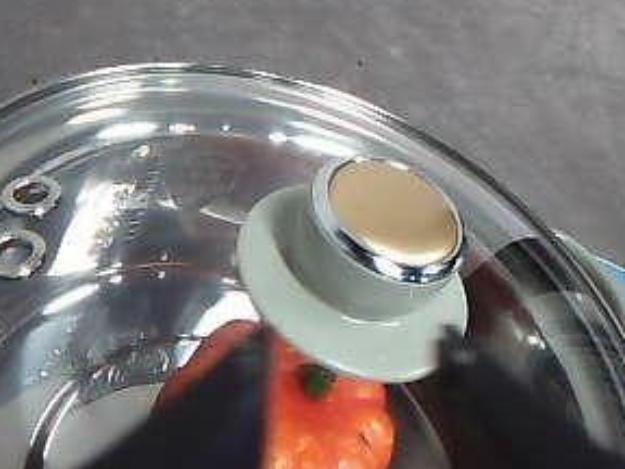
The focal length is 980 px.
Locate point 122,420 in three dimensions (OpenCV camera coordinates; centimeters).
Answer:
(-6.7, 6.5, 35.9)

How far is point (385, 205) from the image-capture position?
26.2 cm

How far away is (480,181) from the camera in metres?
0.379

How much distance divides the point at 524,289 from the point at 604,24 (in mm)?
558

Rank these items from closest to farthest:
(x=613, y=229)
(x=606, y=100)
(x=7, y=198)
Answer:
(x=7, y=198), (x=613, y=229), (x=606, y=100)

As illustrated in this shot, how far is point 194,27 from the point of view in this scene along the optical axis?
0.628 m

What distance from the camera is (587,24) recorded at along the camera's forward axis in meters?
0.835

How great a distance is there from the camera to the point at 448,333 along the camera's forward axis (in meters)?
0.268

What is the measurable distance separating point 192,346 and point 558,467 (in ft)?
0.995

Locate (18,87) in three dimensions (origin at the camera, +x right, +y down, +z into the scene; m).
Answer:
(-0.157, -0.079, 0.531)

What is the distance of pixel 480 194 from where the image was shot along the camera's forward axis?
374mm

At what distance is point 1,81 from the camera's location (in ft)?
1.739

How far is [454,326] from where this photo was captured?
0.889 feet

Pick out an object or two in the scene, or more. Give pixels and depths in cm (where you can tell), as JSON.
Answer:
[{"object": "pumpkin", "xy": [304, 452], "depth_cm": 31.5}, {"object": "glass lid", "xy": [142, 224]}]

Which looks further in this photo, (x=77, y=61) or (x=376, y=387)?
(x=77, y=61)

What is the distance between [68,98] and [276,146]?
0.087 metres

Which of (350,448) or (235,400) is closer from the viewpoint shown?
(235,400)

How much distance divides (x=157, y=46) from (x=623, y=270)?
311 mm
